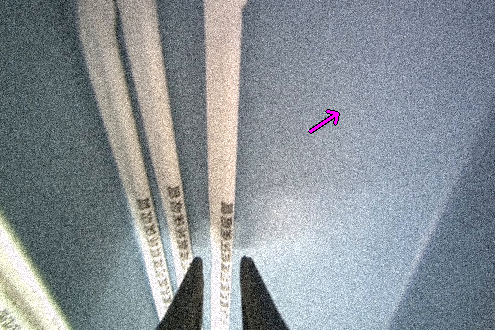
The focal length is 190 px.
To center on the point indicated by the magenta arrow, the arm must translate right.
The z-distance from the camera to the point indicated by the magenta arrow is 7.5 centimeters.
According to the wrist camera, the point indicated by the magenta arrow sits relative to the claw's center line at 7.1 centimeters up.
